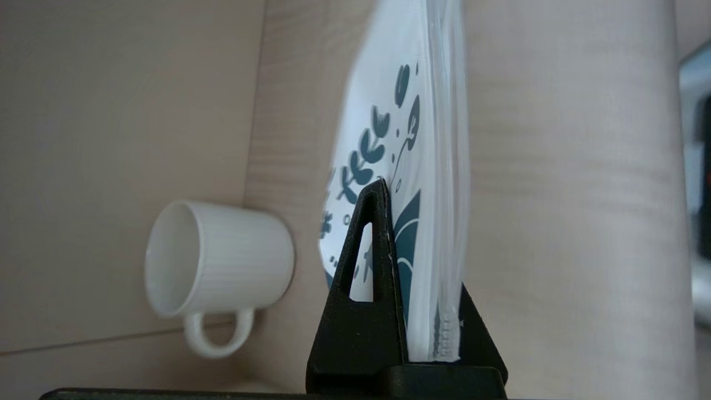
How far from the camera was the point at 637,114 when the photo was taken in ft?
0.661

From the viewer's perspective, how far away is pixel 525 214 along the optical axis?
0.738 ft

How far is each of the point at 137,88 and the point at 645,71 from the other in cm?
38.4

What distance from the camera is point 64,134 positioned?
0.281 m

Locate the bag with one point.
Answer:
(427, 166)

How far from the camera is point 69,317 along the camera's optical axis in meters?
0.275

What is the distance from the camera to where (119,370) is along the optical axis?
0.298m

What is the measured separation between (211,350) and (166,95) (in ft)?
0.783

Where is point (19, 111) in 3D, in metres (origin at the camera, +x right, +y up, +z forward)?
(-0.248, 0.066, 0.260)

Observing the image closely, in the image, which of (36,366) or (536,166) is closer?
(536,166)

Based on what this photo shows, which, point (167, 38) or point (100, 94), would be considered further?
point (167, 38)

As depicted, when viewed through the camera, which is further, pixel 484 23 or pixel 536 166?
pixel 484 23

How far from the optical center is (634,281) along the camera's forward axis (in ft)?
0.626

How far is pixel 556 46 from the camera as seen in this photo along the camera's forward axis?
22.9cm

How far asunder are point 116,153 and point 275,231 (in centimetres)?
15.2

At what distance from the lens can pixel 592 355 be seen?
194 mm

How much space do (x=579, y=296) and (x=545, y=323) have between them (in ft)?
0.080

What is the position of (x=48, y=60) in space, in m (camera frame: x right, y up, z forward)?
(-0.239, 0.110, 0.275)
